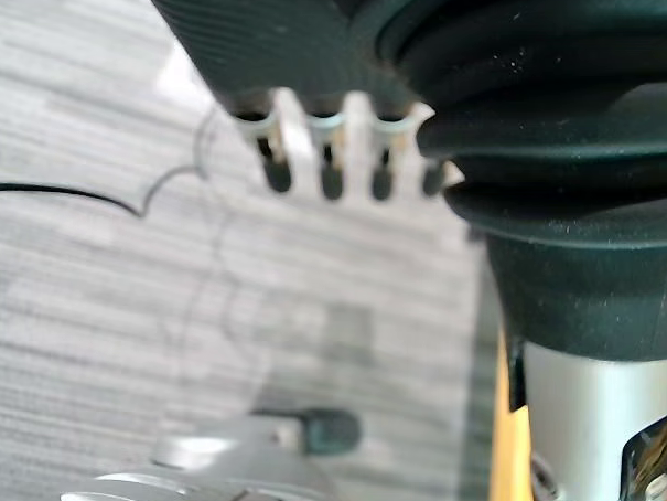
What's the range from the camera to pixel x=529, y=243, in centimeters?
6.4cm
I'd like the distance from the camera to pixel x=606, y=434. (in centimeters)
6.9cm
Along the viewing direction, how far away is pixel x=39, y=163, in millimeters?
576mm
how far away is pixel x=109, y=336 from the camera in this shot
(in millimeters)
513mm
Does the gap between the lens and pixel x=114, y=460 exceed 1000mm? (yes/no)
no
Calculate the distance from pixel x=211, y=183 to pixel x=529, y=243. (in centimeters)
62.9cm
